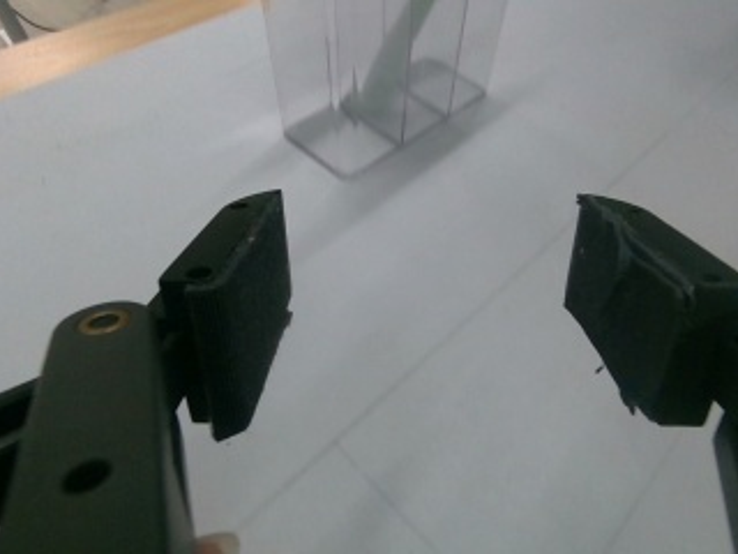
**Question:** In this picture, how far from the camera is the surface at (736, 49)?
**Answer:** 36.5 cm

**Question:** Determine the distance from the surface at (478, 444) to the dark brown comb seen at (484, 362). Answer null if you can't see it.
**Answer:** null

